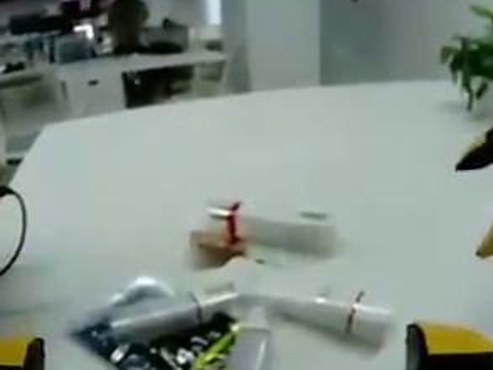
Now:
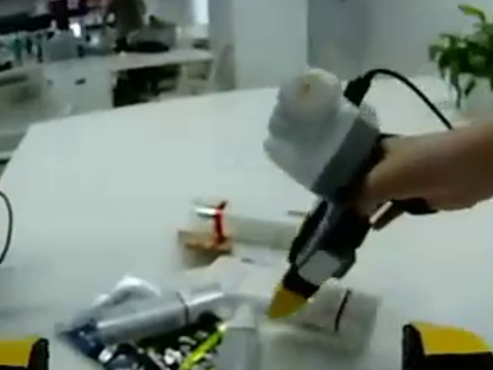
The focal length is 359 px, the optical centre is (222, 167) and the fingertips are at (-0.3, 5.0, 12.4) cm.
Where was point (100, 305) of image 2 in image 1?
[113, 304]
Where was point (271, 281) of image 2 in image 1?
[284, 282]
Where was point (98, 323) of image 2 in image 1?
[111, 323]
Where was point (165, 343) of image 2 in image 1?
[178, 343]
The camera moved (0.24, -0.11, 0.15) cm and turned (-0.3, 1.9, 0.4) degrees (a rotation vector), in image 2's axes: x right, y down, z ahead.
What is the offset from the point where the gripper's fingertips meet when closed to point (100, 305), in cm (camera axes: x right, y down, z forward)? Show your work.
Same point in image 1: (113, 304)
Lens distortion: too large to triangulate
Estimated depth ≈ 34.3 cm
Right of the camera ≈ -12.9 cm
Down from the camera ≈ 14.5 cm
From the fingertips = (right, down, depth) - fingertips = (-12.9, 14.5, 34.3) - (-0.3, 5.0, 12.4) = (-12.6, 9.5, 21.9) cm
Between the fingers? no
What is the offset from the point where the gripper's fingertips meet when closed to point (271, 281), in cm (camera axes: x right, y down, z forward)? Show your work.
Same point in image 1: (284, 282)
Lens distortion: small
Without the rotation = (284, 282) rotated by (0.3, -1.9, -0.4) degrees = (273, 279)
Shift in x = 273 - 271 = 2 px, too small to triangulate
Estimated depth ≈ 35.1 cm
Right of the camera ≈ 5.0 cm
Down from the camera ≈ 11.6 cm
From the fingertips = (right, down, depth) - fingertips = (5.0, 11.6, 35.1) - (-0.3, 5.0, 12.4) = (5.3, 6.6, 22.7) cm
Between the fingers? no
